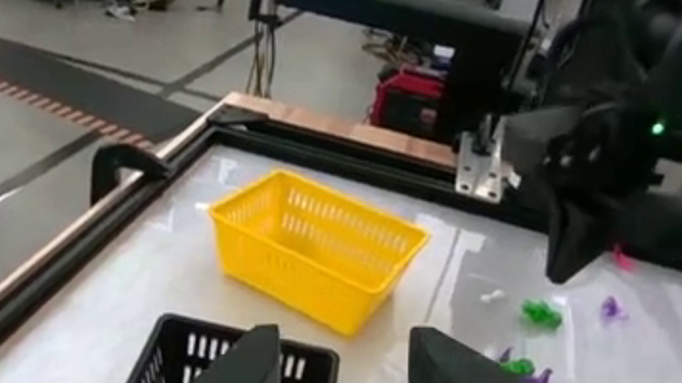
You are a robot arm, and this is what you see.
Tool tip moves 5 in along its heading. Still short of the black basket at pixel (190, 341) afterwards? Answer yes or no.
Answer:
yes
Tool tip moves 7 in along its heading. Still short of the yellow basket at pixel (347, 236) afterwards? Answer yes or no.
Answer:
yes
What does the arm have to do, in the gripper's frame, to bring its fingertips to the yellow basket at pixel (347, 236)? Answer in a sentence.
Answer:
Go 1.5 in right, 4.8 in down and 16.5 in forward.
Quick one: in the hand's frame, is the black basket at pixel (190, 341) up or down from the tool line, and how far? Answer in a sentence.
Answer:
In the tool frame, the vertical correction needed to align with the black basket at pixel (190, 341) is 5.2 in down.
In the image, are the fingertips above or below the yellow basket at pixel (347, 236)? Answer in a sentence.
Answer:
The fingertips appear below the yellow basket at pixel (347, 236) in the image.
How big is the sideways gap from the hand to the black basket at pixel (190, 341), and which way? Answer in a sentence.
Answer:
It comes to 2.9 in left.
